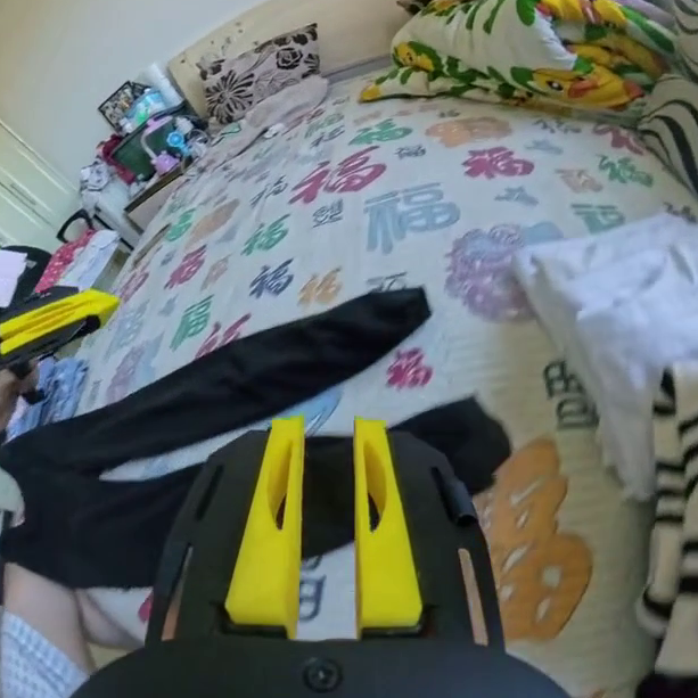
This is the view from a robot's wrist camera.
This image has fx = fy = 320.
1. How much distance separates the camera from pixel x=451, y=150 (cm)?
Maybe 51.5 centimeters.
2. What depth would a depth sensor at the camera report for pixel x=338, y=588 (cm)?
Looks like 20.5 centimeters.
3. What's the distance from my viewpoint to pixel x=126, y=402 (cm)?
42.3 centimeters, roughly.
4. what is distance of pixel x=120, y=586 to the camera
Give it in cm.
Roughly 26.5 centimeters from the viewpoint.
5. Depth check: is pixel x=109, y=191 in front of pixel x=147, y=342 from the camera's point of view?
no
